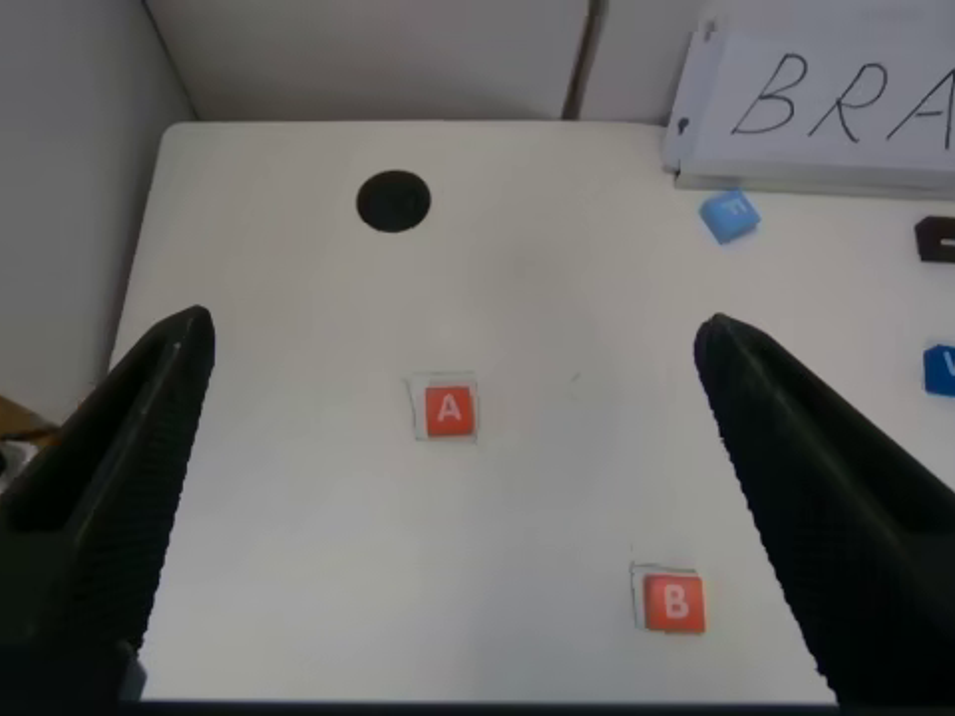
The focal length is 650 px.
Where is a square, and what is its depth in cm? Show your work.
Location: (675, 589)
Endpoints: (645, 604), (703, 604)
Apparent span = 703 - 645 = 58 px
True span ≈ 3.3 cm
Distance = focal length · true span / apparent span = 650 · 3.3 / 58 = 37.0 cm
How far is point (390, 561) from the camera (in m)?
0.40
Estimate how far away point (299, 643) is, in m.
0.39
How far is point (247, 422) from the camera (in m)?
0.44
